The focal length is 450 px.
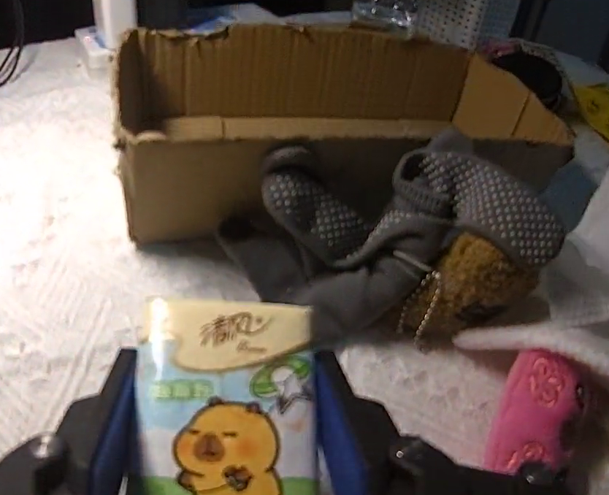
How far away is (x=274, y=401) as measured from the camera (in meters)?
0.10

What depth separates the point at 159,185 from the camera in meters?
0.18

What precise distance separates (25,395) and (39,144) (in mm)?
175

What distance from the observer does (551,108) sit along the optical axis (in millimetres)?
384

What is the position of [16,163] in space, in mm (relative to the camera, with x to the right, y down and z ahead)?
(-176, -54, 232)

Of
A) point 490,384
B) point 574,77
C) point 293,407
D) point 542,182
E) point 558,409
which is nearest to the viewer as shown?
point 293,407

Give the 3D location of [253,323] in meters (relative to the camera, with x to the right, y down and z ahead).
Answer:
(-0.013, 0.019, 0.112)

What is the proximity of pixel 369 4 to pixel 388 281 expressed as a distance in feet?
1.05

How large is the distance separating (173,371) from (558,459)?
0.495 ft

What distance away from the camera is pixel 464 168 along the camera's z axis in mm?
175

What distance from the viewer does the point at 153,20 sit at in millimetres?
321

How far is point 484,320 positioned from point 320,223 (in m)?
0.09

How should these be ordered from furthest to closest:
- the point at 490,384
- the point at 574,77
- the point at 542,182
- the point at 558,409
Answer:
the point at 574,77 > the point at 542,182 > the point at 490,384 > the point at 558,409

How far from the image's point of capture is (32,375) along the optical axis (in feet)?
0.50

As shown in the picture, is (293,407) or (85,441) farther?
(293,407)

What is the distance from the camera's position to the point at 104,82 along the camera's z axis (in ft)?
1.02

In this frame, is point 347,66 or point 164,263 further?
point 347,66

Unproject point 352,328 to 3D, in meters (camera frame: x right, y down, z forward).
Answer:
(0.021, 0.035, 0.191)

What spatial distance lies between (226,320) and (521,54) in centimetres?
44.6

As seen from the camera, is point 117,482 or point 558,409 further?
point 558,409

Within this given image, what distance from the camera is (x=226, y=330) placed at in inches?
4.30

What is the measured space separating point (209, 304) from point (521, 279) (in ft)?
0.41

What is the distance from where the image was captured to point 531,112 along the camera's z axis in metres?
0.27
